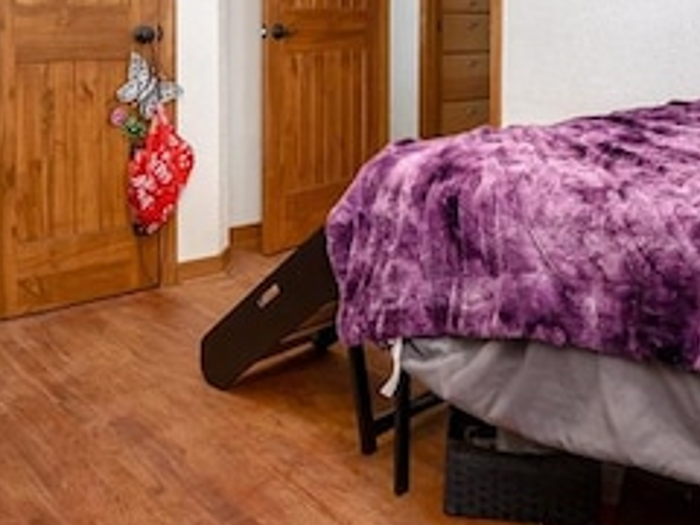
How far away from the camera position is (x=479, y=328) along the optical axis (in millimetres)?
1638

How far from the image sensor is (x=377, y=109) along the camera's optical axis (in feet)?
14.3

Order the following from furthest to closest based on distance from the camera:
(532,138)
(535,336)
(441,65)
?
(441,65), (532,138), (535,336)

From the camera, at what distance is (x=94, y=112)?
326cm

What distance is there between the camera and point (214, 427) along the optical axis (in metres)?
2.39

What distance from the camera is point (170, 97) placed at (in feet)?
11.0

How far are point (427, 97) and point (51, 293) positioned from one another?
9.31 feet

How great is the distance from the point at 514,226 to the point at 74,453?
1247 millimetres

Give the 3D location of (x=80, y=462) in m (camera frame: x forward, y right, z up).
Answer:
(2.22, -0.62, -0.44)

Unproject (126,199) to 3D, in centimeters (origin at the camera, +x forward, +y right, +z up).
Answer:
(340, -82, 24)

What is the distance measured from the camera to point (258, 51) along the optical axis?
395cm

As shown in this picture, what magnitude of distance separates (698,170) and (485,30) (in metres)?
4.34

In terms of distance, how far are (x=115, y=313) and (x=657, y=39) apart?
2147mm

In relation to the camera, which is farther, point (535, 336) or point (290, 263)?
point (290, 263)

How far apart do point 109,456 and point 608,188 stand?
135 cm

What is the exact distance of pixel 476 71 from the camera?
5.70 meters

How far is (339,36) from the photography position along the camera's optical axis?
412 cm

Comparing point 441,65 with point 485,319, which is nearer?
point 485,319

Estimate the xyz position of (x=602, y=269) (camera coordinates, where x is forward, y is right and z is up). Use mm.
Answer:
(1465, 400, -7)

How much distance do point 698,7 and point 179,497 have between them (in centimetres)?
231

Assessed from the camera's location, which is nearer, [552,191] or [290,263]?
[552,191]

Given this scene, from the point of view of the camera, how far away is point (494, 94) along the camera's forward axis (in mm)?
3857

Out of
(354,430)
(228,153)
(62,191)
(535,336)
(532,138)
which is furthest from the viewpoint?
(228,153)
